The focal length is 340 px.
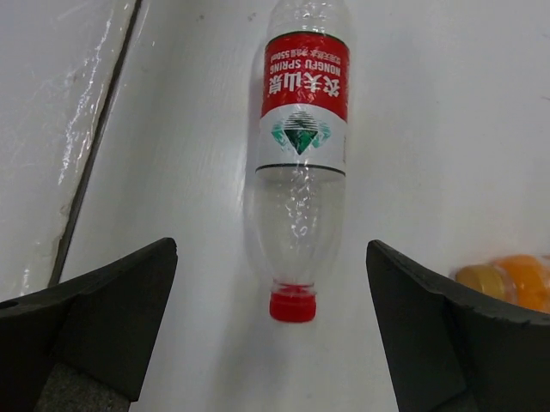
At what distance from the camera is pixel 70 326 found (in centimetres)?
7.7

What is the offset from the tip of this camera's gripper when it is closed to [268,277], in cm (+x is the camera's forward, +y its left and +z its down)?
(11.0, 0.5, 3.8)

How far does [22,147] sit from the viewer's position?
0.755 ft

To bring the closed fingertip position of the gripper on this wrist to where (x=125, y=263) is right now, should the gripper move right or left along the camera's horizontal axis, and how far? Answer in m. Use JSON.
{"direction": "left", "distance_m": 0.046}

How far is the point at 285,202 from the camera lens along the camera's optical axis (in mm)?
222

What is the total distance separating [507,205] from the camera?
30.9cm

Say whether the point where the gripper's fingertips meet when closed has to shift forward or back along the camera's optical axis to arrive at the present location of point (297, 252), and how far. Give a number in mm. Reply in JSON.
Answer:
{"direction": "forward", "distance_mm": 86}

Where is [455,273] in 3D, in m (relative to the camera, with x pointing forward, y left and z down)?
(0.293, -0.151, 0.061)

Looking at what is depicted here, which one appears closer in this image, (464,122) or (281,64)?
(281,64)

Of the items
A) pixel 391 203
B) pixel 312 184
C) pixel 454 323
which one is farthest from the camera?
pixel 391 203

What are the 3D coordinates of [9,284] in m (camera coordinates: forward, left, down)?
(0.222, 0.182, 0.054)

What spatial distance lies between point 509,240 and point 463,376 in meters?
0.293

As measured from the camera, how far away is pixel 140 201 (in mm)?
245

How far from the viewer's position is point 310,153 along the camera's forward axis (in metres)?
0.211

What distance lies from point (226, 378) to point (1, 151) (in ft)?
0.734

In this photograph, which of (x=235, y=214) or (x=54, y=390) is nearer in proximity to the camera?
(x=54, y=390)

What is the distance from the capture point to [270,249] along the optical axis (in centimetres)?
24.1

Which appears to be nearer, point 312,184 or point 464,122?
point 312,184

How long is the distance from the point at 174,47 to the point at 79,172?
0.117 meters

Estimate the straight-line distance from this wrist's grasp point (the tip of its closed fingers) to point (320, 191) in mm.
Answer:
83

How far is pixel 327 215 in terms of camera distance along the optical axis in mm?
273

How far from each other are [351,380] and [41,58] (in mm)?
335

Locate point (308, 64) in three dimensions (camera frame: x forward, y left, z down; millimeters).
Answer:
(216, -17, -89)

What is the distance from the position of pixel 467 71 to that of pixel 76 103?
332 mm

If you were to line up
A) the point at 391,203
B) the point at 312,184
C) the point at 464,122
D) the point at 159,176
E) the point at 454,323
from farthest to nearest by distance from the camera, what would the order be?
the point at 464,122 > the point at 391,203 > the point at 159,176 > the point at 312,184 > the point at 454,323

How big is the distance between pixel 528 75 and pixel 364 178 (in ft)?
0.675

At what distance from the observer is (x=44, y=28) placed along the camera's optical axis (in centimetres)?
23.9
